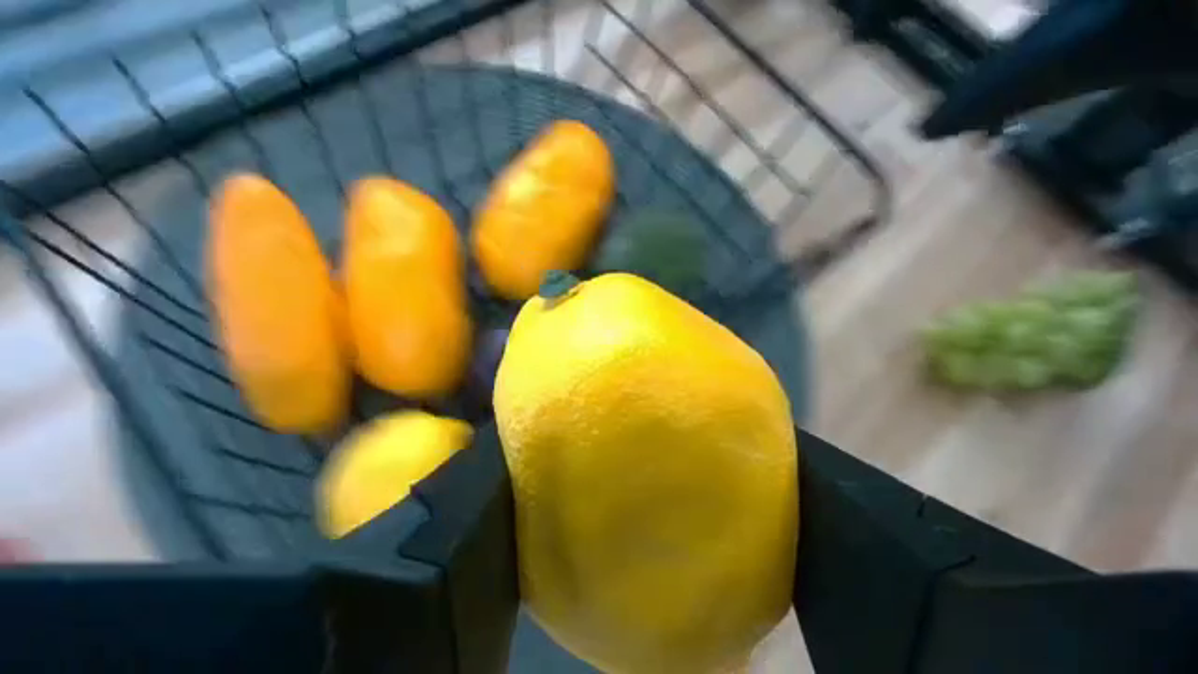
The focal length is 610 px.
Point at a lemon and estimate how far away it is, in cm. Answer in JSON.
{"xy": [409, 440], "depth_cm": 25.5}
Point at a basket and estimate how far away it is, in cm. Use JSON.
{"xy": [405, 90], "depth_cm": 38.5}
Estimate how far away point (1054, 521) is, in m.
0.352
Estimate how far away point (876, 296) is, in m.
0.396
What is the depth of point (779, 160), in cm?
42.8
